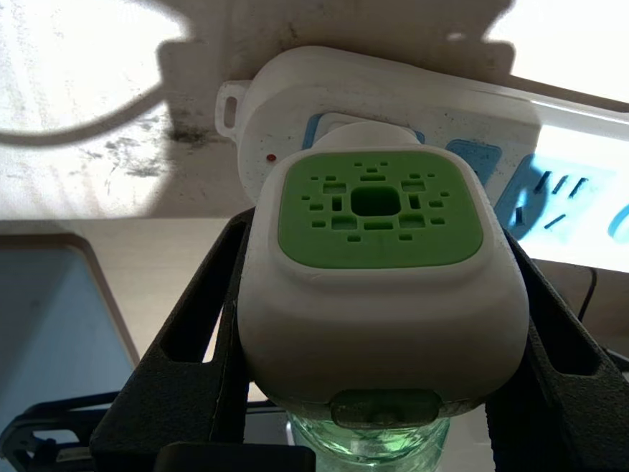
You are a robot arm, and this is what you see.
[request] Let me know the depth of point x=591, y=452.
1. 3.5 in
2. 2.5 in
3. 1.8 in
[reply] 2.
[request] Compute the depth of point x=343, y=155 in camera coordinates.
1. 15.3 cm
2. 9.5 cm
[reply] 2.
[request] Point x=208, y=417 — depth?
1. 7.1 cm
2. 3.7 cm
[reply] 1.
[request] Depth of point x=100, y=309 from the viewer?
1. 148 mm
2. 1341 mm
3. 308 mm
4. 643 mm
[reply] 2.
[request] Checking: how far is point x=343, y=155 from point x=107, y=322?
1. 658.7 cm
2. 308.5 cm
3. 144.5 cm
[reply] 3.
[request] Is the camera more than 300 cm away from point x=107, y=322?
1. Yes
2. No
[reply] 2.
